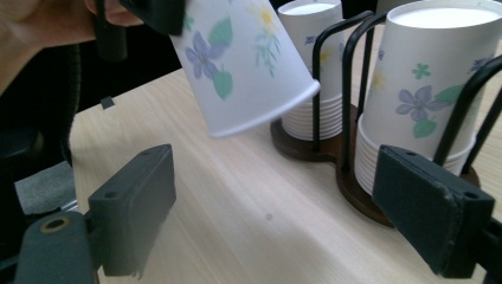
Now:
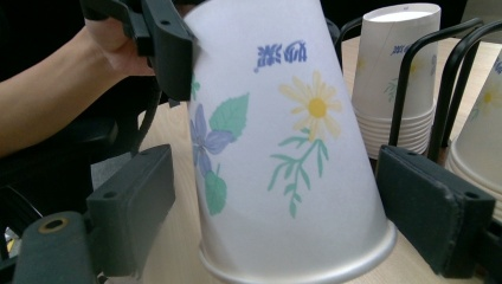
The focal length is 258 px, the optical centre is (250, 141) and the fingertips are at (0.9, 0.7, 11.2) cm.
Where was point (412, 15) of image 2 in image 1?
[318, 8]
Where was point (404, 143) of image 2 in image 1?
[325, 123]
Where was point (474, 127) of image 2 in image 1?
[370, 106]
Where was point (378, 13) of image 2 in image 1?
[291, 6]
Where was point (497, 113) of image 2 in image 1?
[383, 93]
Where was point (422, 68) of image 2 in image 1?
[332, 55]
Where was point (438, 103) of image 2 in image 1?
[342, 88]
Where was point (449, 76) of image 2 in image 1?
[347, 64]
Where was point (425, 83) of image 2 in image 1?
[336, 68]
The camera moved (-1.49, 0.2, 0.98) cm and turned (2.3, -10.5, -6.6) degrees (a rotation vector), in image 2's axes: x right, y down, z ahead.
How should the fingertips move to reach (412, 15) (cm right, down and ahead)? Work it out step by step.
In image 1: (318, 8)
Lens distortion: small
Without the rotation = (318, 8) rotated by (-2.3, 10.5, 6.6) degrees = (385, 24)
Parallax in x = 385 - 412 = -27 px
Pixels from centre = 385 - 250 = 135 px
Depth = (focal length * move right - pixels from centre * move ahead) / parallax = (258 * (-1.49) - 135 * 0.98) / (-27) = (-384.42 - 132.3) / (-27) = -516.72 / (-27) = 19.1 cm
Right of the camera = (x - centre x) * depth / focal length = (412 - 250) * 19.1 / 258 = 12.0 cm
Down from the camera = (y - centre y) * depth / focal length = (15 - 141) * 19.1 / 258 = -9.3 cm
From the fingertips = (right, down, depth) - fingertips = (12.0, -9.3, 19.1) - (0.9, 0.7, 11.2) = (11.1, -10.0, 7.9) cm
Between the fingers? no
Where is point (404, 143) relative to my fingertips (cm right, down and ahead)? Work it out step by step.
In image 1: (325, 123)
Lens distortion: small
Without the rotation = (325, 123) rotated by (-2.3, 10.5, 6.6) degrees = (381, 145)
Parallax in x = 381 - 404 = -23 px
Pixels from centre = 381 - 250 = 131 px
Depth = (focal length * move right - pixels from centre * move ahead) / parallax = (258 * (-1.49) - 131 * 0.98) / (-23) = (-384.42 - 128.38) / (-23) = -512.8 / (-23) = 22.3 cm
Right of the camera = (x - centre x) * depth / focal length = (404 - 250) * 22.3 / 258 = 13.3 cm
Down from the camera = (y - centre y) * depth / focal length = (143 - 141) * 22.3 / 258 = 0.2 cm
From the fingertips = (right, down, depth) - fingertips = (13.3, 0.2, 22.3) - (0.9, 0.7, 11.2) = (12.4, -0.5, 11.1) cm
Between the fingers? no
